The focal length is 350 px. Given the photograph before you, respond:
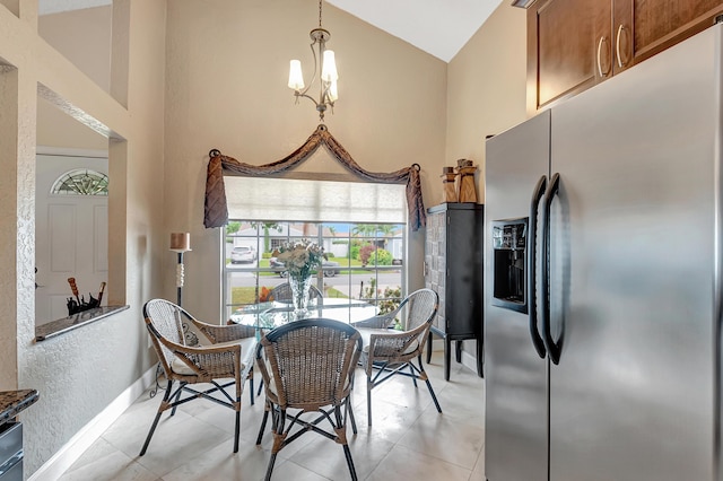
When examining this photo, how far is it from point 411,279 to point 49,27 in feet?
15.2

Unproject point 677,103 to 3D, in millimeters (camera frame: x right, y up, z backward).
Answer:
(851, 370, -943)

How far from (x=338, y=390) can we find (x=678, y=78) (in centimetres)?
197

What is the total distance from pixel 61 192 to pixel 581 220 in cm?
472

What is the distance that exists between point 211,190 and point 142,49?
4.42ft

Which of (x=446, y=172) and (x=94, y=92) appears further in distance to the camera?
(x=446, y=172)

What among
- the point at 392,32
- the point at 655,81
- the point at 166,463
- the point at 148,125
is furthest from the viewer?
the point at 392,32

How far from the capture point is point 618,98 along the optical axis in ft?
3.67

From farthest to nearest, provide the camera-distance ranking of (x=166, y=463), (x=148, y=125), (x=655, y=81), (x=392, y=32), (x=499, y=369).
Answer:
(x=392, y=32), (x=148, y=125), (x=166, y=463), (x=499, y=369), (x=655, y=81)

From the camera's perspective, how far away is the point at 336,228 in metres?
4.19

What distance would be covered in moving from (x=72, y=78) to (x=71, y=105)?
160mm

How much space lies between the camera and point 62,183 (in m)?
3.75

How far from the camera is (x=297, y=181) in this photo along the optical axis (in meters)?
3.98

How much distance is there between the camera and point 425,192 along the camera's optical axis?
4254 millimetres

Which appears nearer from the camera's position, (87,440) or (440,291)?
(87,440)

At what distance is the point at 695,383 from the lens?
2.93ft

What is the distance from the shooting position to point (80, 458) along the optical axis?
2.20 meters

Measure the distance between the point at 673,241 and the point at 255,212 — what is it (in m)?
3.60

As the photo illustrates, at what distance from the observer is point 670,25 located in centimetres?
120

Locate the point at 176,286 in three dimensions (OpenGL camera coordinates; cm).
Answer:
(-191, -47, -362)

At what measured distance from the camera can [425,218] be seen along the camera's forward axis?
13.5 feet

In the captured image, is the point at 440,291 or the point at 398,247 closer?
the point at 440,291

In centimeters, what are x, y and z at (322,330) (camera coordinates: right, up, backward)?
(-22, -50, -193)
